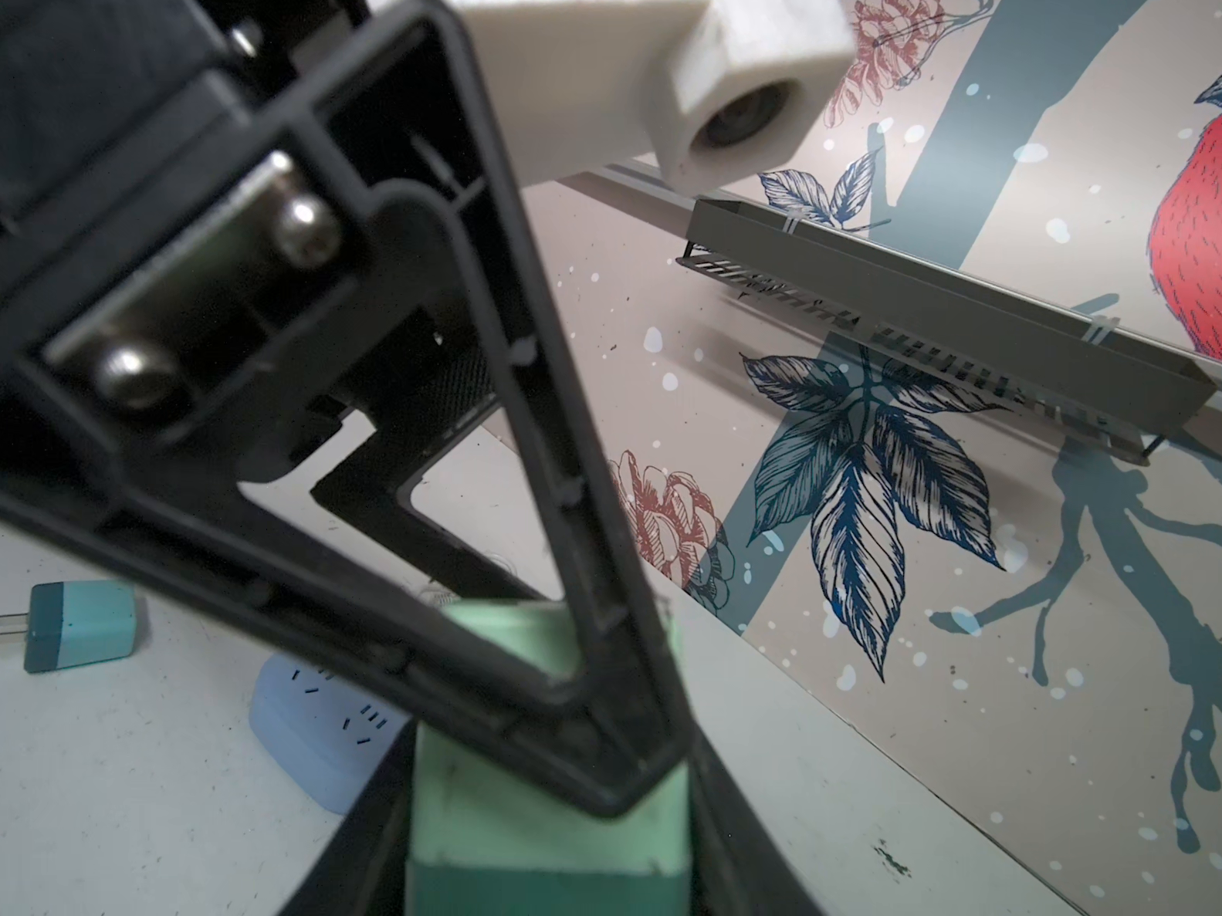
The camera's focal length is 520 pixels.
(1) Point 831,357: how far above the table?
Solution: 31.2 cm
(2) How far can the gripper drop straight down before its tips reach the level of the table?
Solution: 22.1 cm
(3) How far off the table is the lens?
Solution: 29.5 cm
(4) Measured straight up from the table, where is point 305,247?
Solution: 28.4 cm
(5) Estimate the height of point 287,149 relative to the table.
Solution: 29.2 cm
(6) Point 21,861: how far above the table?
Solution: 0.0 cm
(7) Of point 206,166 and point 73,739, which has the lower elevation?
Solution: point 73,739
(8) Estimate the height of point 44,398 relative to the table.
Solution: 26.5 cm
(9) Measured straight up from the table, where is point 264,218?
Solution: 28.5 cm
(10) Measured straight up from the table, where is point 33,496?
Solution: 25.6 cm
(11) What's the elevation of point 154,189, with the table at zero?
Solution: 28.4 cm
